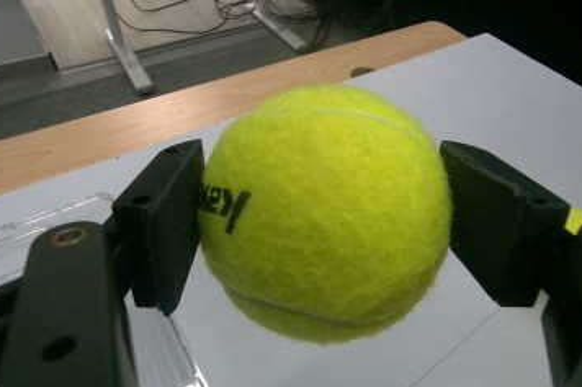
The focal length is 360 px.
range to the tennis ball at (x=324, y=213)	8 cm
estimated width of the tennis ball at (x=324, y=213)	7 cm
